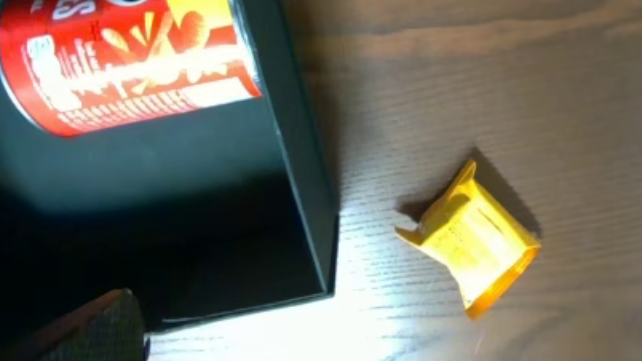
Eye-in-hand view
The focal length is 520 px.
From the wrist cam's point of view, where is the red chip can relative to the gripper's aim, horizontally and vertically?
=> left 10.6 centimeters / up 1.7 centimeters
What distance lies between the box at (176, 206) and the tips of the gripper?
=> 24.0 centimeters
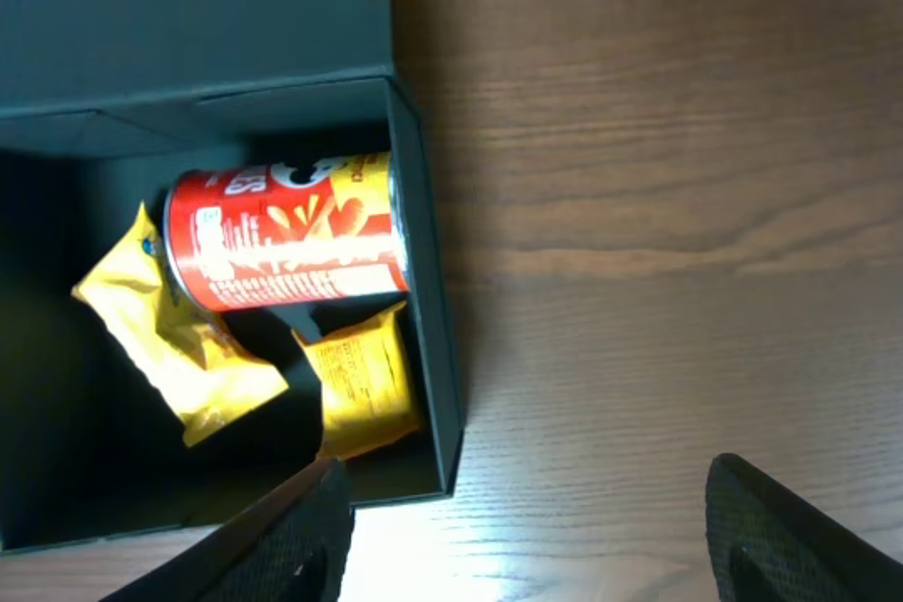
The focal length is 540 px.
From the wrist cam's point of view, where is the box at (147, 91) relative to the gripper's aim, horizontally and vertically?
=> left 15.0 centimeters / up 5.7 centimeters
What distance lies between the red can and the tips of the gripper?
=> 18.1 centimeters
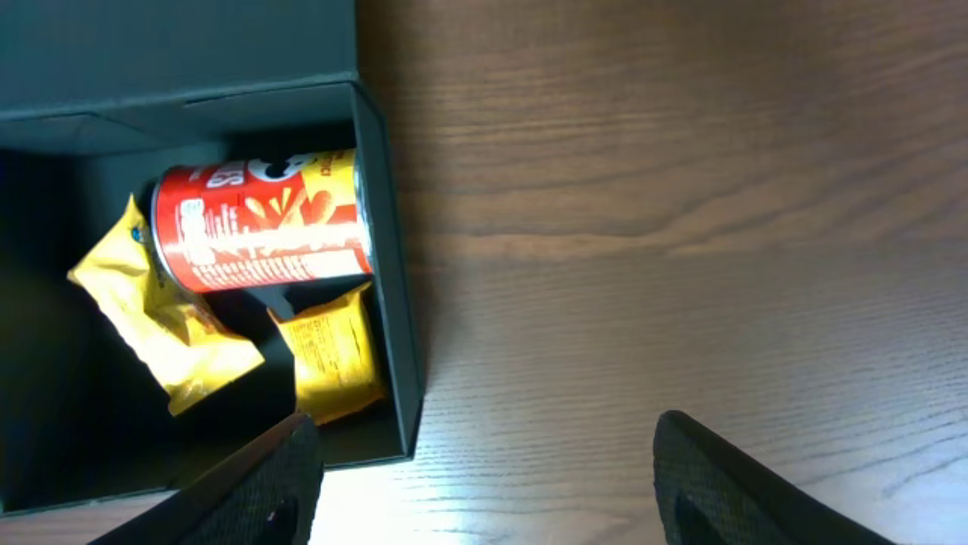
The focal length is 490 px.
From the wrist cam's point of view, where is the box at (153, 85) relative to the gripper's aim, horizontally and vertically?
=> left 14.7 centimeters / up 5.6 centimeters
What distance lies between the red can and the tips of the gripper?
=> 18.2 centimeters
